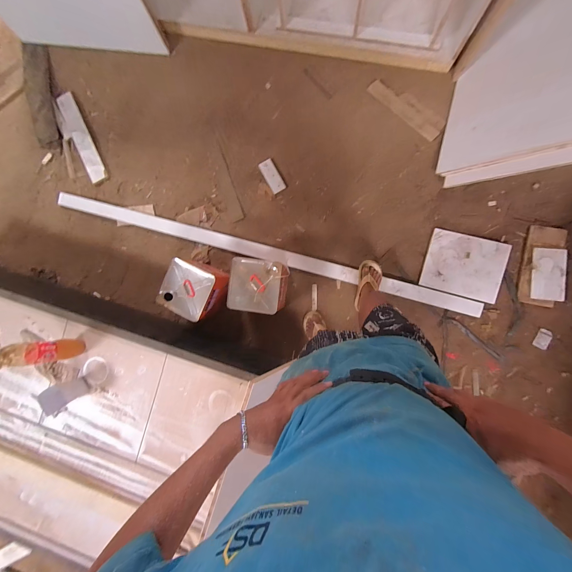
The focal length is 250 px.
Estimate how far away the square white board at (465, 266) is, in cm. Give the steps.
Edge pixels: (425, 255), (503, 275)
Real span ≈ 39.8 cm
Span in the image = √((503 - 425)² + (275 - 255)²) = 81 px
Depth = focal length × real span / span in the image = 250 × 39.8 / 81 = 122.8 cm
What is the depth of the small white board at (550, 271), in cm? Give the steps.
Edge pixels: (550, 248), (547, 301)
Real span ≈ 25.1 cm
Span in the image = √((550 - 547)² + (301 - 248)²) = 53 px
Depth = focal length × real span / span in the image = 250 × 25.1 / 53 = 118.4 cm
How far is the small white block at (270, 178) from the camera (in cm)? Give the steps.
Edge pixels: (263, 161), (280, 192)
Real span ≈ 19.4 cm
Span in the image = √((280 - 263)² + (192 - 161)²) = 35 px
Depth = focal length × real span / span in the image = 250 × 19.4 / 35 = 138.6 cm
